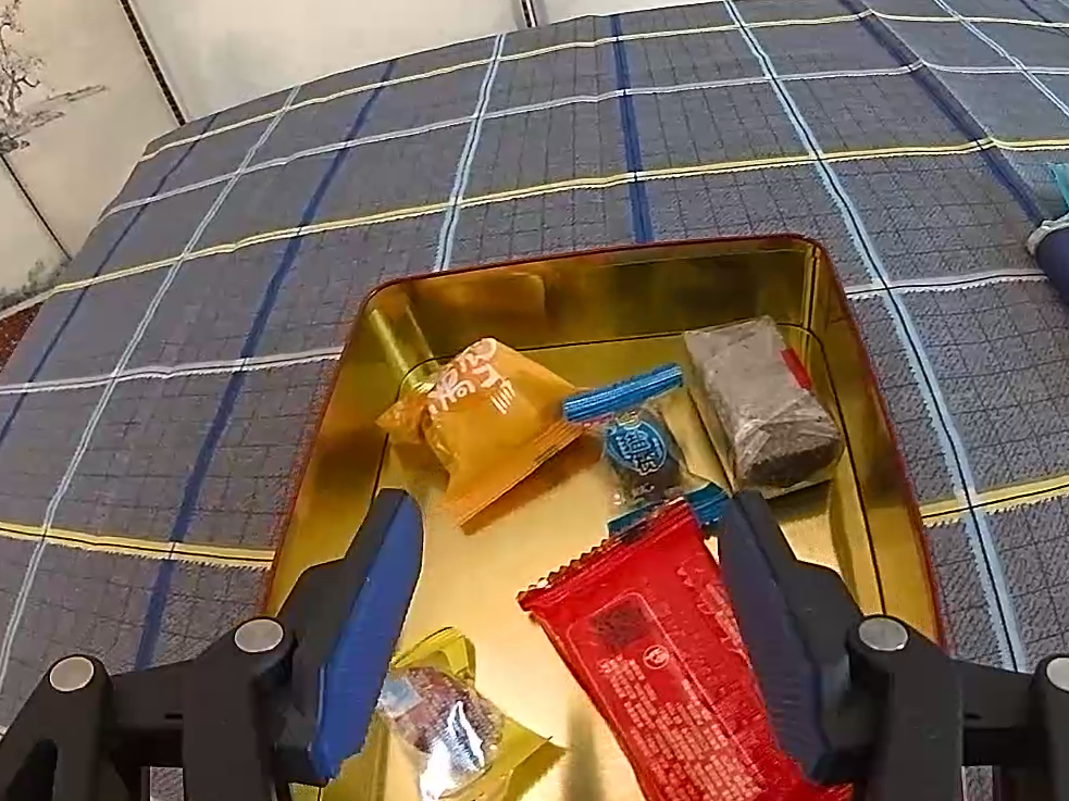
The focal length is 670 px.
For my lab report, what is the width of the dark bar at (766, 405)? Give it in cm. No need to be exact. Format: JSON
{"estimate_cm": 4}

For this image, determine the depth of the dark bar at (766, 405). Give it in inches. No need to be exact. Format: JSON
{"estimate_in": 8}

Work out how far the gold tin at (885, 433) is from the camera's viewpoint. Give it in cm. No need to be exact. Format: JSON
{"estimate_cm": 17}

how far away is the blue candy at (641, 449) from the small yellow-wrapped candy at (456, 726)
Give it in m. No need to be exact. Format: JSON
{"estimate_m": 0.10}

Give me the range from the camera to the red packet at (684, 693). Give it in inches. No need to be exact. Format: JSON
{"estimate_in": 6}

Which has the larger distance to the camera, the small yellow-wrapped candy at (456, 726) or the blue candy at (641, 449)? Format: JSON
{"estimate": "blue candy"}

